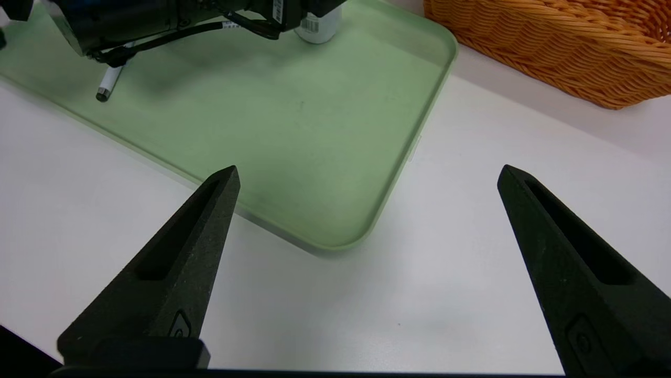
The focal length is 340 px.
The camera's distance to the point at (549, 96) is greater than its distance to the point at (28, 196) by 0.079 m.
The camera's distance to the point at (278, 97) is greater than its distance to the point at (315, 326) by 0.074 m.
Along the camera's viewing axis, the point at (482, 85) is 0.340 m out.
The point at (588, 142) lies at roughly 0.321 m from the camera.
